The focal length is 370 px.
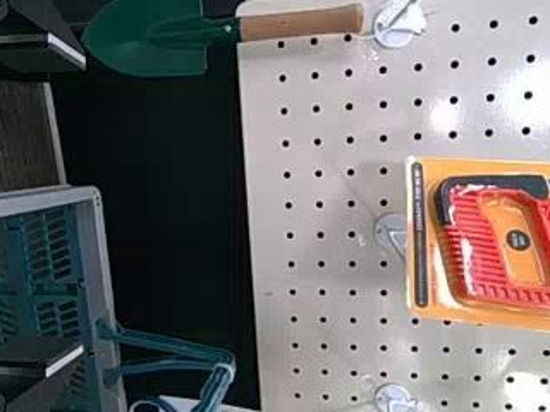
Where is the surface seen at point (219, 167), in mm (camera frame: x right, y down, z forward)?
(-68, -47, 448)

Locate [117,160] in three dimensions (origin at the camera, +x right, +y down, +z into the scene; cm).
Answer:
(-20.4, -5.9, 47.3)

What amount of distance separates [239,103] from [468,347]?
0.357 m

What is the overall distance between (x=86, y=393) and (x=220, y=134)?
312mm

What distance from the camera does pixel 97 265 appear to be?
34.0 centimetres

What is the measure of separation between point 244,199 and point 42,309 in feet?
0.790

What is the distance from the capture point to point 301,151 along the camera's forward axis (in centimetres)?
37.4

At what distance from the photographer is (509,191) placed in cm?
27.3

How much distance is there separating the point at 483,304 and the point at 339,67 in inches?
9.31

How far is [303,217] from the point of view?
15.14 inches

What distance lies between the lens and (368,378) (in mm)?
402

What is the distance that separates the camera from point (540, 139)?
344 millimetres

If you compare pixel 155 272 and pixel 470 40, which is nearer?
pixel 470 40

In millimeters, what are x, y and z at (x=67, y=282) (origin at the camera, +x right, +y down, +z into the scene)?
(-199, 74, 350)

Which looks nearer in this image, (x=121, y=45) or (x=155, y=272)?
(x=121, y=45)

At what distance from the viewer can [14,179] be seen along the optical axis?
0.435 meters

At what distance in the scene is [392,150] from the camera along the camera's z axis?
1.187 feet

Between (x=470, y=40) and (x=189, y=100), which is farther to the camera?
(x=189, y=100)

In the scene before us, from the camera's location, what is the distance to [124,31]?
0.317 m

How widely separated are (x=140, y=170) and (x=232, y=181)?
12.5 centimetres
